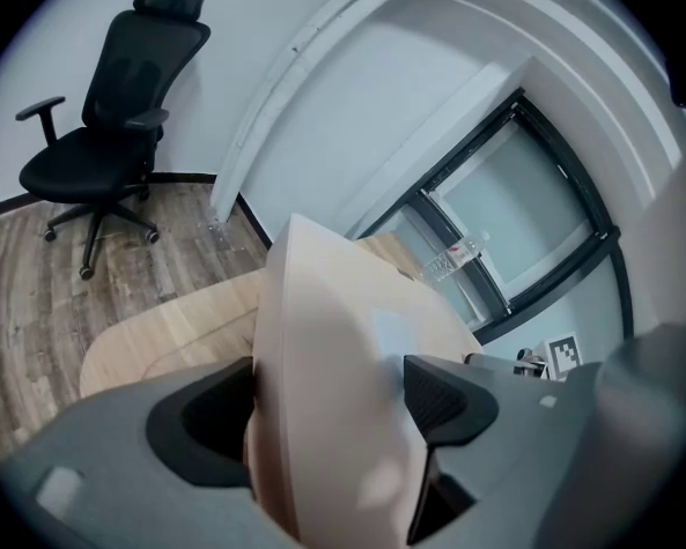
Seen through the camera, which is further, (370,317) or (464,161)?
(464,161)

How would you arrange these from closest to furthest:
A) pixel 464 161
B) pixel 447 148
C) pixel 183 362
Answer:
pixel 183 362 → pixel 447 148 → pixel 464 161

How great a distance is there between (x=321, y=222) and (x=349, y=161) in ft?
1.12

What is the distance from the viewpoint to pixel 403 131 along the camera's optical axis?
59.9 centimetres

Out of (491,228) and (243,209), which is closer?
(491,228)

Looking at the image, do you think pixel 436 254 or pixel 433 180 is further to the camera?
pixel 436 254

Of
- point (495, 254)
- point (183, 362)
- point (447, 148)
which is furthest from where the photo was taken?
point (495, 254)

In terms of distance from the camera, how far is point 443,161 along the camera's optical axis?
73.7cm

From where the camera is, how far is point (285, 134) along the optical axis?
86.4 cm

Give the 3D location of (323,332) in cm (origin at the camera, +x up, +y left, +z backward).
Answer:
(-3.0, 1.0, -8.9)

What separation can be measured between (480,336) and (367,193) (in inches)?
39.71

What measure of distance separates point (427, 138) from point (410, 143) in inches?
2.83

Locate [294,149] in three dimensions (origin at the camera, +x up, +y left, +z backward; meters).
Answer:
(0.728, 0.275, -0.866)

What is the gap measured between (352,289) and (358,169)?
80.5 centimetres

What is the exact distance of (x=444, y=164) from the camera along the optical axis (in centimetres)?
74.4

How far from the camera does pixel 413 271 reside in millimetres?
493

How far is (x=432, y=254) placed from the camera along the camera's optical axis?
960 millimetres

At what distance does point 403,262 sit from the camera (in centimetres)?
47.0

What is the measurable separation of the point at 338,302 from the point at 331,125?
1001 millimetres

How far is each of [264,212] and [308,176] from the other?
441 millimetres

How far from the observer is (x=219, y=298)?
0.13 m

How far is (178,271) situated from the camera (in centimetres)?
70.2

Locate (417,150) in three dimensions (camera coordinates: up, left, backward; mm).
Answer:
(484, -293, -576)
